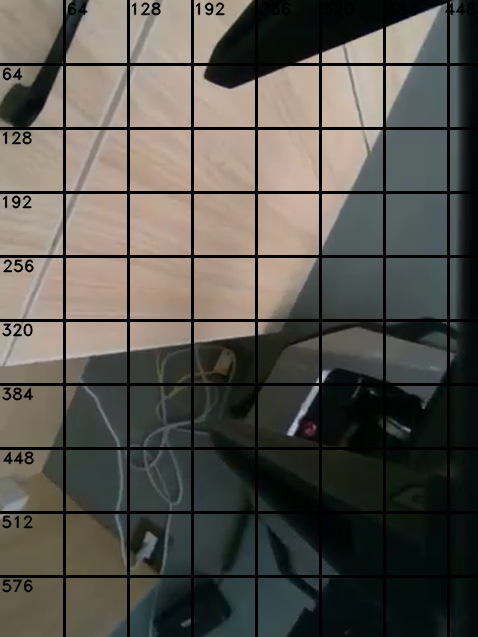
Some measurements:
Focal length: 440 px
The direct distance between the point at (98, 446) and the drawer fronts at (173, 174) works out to 1.081 meters.
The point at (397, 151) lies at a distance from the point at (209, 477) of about 0.979 meters.
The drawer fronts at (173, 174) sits 0.406 meters from the camera.
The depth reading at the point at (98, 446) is 1.295 meters.
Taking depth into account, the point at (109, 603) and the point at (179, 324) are 0.880 meters apart.
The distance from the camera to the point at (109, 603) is 1.091 meters.
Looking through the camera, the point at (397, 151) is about 1.044 meters away.
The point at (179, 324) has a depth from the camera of 0.573 meters.
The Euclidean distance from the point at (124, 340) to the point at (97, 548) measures 1.000 meters.
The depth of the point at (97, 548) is 1.216 meters.
